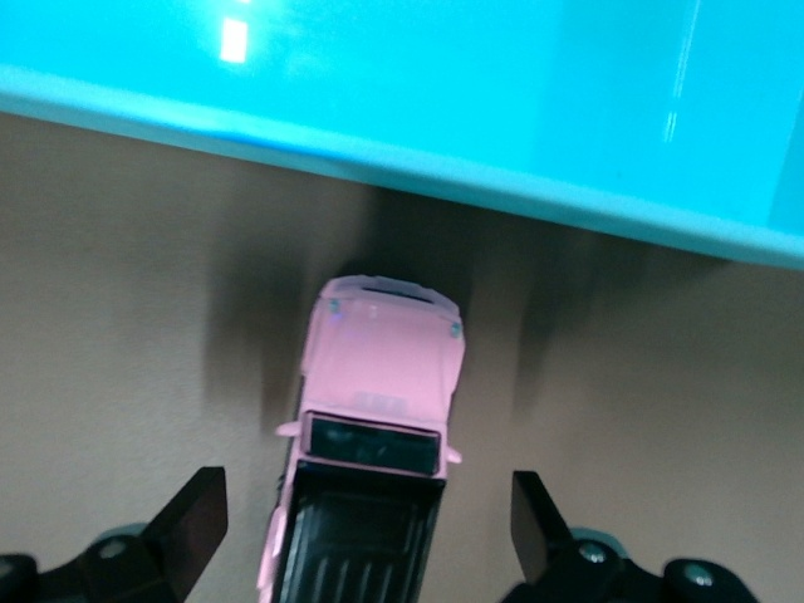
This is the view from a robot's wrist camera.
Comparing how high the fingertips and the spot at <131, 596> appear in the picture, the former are higher.
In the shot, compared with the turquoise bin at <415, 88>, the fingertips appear lower.
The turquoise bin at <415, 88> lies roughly 14.0 centimetres from the fingertips.
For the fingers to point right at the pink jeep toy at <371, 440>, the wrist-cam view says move up.
